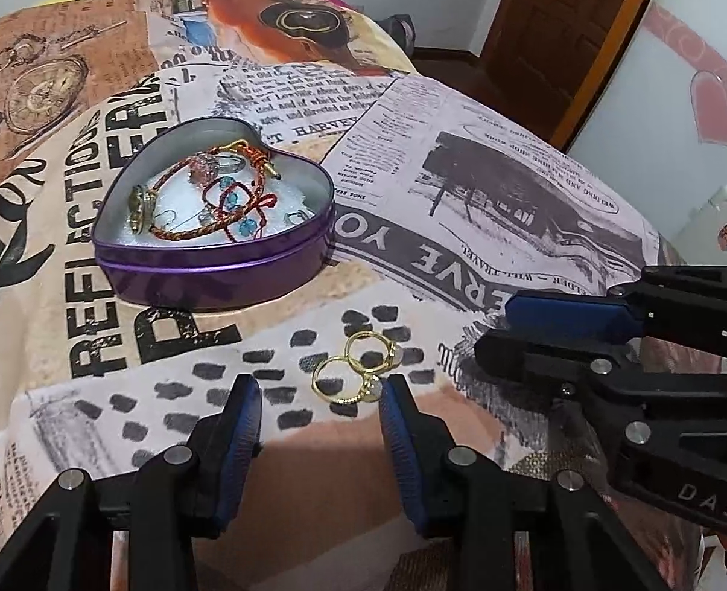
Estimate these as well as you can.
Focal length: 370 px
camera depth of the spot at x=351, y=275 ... 15.8 cm
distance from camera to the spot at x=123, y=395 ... 10.5 cm
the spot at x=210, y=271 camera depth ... 12.2 cm
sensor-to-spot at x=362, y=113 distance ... 23.5 cm
